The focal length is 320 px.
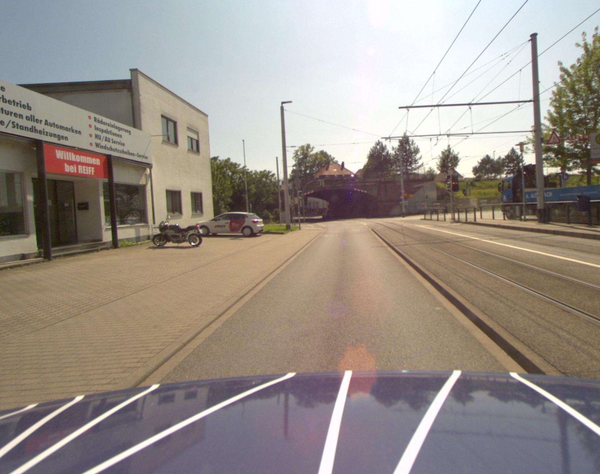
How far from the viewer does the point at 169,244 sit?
15.4 meters

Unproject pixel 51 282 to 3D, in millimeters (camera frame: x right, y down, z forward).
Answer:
(-6028, 1065, 9225)

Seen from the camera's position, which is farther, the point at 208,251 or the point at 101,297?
the point at 208,251

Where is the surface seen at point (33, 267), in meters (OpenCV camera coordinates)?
(-7.91, 0.84, 11.33)

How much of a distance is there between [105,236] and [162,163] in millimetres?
5727

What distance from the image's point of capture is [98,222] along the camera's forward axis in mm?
14671

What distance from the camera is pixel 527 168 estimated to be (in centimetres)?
1835

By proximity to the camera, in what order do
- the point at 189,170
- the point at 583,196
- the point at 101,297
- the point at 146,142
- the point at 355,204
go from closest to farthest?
the point at 101,297, the point at 583,196, the point at 146,142, the point at 189,170, the point at 355,204

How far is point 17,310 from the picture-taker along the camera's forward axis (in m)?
6.85

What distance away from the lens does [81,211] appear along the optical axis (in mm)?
14561

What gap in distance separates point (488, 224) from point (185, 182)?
60.5ft

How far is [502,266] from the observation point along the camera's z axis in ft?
22.5

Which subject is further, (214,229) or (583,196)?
(214,229)

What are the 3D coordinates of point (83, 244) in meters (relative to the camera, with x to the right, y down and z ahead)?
(-8.62, 0.20, 14.81)

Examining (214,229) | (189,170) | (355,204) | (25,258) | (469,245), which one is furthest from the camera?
(355,204)

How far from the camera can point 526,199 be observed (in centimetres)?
1777

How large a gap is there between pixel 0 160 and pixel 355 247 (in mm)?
11740

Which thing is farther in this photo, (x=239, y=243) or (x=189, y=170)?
(x=189, y=170)

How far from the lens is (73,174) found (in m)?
12.8

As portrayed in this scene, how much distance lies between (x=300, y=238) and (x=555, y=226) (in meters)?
12.8

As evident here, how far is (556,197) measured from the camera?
49.4ft

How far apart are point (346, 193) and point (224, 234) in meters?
41.6

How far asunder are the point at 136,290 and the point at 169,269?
2.52 m
